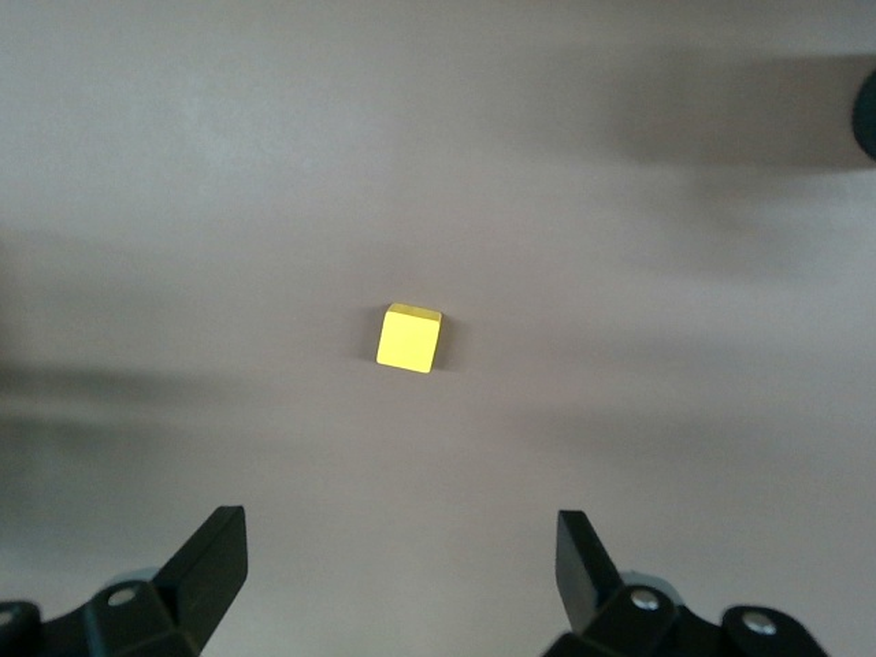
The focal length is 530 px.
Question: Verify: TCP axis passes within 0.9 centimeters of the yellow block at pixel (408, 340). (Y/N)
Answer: N

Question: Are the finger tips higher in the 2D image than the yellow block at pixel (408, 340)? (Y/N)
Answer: N

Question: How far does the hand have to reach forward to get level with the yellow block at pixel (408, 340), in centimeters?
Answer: 31.6

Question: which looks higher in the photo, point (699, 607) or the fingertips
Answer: the fingertips

